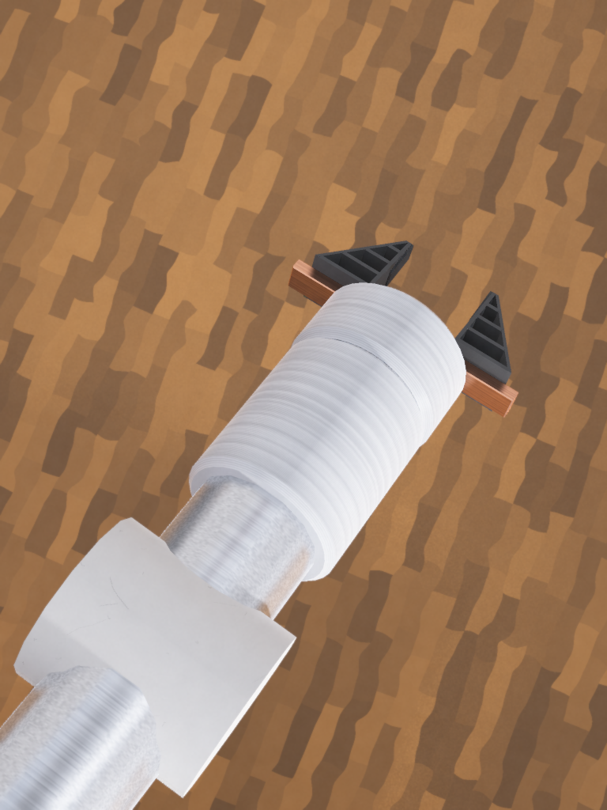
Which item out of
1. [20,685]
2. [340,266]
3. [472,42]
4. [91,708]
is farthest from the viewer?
[472,42]

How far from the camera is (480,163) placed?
160.2cm

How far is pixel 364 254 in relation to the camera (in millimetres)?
674

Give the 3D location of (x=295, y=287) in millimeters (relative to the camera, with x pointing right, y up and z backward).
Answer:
(-3, 53, -672)

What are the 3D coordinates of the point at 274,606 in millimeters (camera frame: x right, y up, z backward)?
(-11, -77, -569)

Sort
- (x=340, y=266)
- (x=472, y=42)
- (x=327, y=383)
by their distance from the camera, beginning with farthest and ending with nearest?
(x=472, y=42), (x=340, y=266), (x=327, y=383)

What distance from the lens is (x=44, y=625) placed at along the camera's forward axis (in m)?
0.527

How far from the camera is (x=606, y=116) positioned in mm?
1612

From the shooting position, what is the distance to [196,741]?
1.706 feet

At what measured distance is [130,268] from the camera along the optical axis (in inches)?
62.19

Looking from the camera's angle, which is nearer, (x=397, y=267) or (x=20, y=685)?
(x=397, y=267)

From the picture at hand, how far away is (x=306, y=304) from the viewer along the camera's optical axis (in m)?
1.572

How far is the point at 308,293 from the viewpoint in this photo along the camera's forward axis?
670mm

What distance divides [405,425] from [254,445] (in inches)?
2.73

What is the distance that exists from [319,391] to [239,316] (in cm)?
98.2

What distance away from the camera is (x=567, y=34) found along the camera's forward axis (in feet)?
5.349

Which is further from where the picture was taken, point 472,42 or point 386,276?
point 472,42

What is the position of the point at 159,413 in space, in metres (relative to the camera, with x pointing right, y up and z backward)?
(-0.151, -0.009, -1.550)

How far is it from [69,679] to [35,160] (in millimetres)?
1156

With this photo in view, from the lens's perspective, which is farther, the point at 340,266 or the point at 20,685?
the point at 20,685

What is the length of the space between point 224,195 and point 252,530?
3.509 feet

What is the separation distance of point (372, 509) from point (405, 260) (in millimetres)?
137

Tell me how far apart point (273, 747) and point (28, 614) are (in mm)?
285
